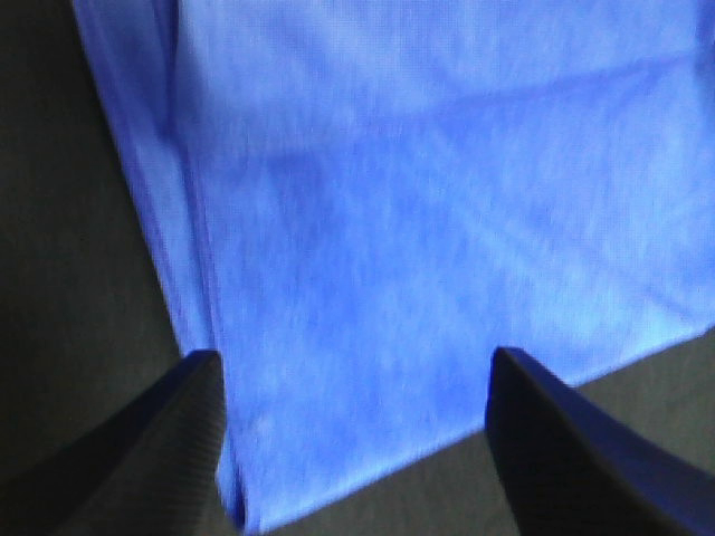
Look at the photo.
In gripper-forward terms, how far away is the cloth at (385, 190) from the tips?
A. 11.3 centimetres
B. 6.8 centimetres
A. 11.3 centimetres

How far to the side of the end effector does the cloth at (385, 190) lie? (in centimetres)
1.4 centimetres right

